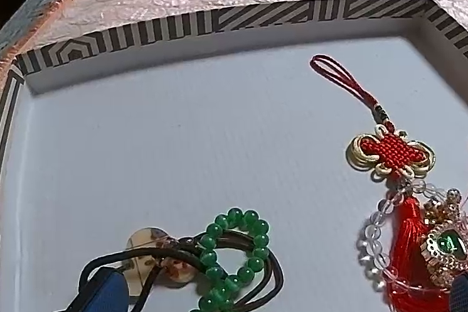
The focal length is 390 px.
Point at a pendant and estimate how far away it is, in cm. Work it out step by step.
Pixel: (386, 154)
Edge pixels: (359, 135), (420, 177)
Size in pixels = sqrt((420 - 359)^2 + (177 - 135)^2) = 74 px
Actual size: about 4.4 cm
Distance = focal length * actual size / size in pixels = 390 * 4.4 / 74 = 23.2 cm
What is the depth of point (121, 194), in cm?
19.4
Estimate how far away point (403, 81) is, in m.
0.269
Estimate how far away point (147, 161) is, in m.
0.208
